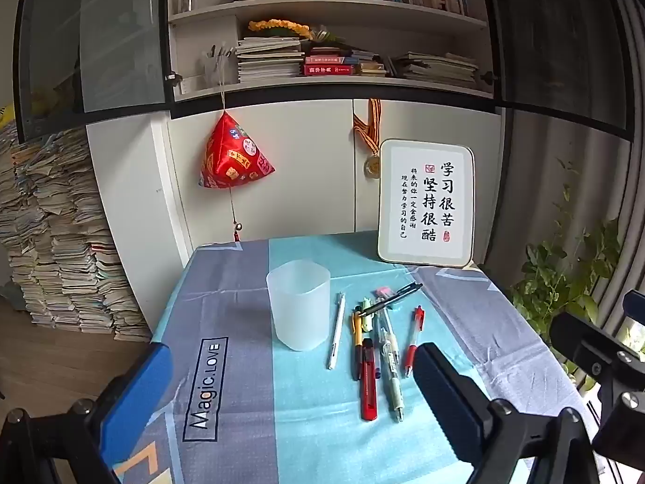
The true width of the frosted plastic cup @ 298,311 is 2.9 inches.
Going straight from the black pen @ 391,300 to the frosted plastic cup @ 298,311 covers 6.2 inches.
The estimate for the length of the frosted plastic cup @ 298,311 is 4.7 inches.
For the red utility knife @ 369,381 versus the white pen @ 337,331, the deeper object is the white pen.
Of the framed calligraphy sign @ 426,203 and the frosted plastic cup @ 298,311, nearest the camera position is the frosted plastic cup.
